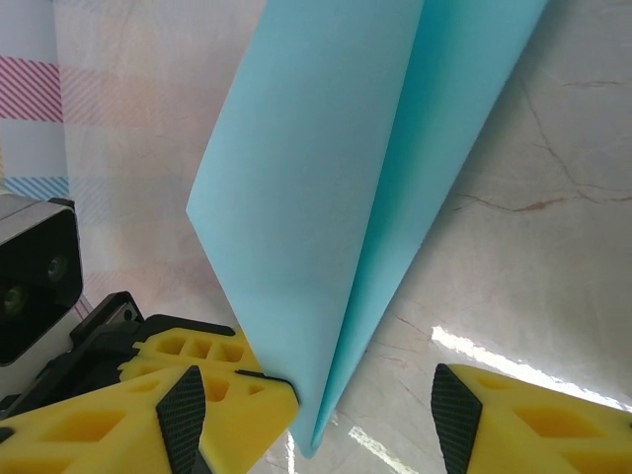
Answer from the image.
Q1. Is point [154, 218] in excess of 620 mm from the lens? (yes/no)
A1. no

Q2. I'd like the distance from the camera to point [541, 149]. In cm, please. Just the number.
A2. 10.2

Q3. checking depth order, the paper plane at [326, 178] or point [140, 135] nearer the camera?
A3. paper plane at [326, 178]

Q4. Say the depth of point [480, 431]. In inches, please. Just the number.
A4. 2.7

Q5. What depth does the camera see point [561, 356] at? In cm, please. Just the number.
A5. 10.4

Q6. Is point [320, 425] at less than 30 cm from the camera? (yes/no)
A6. yes

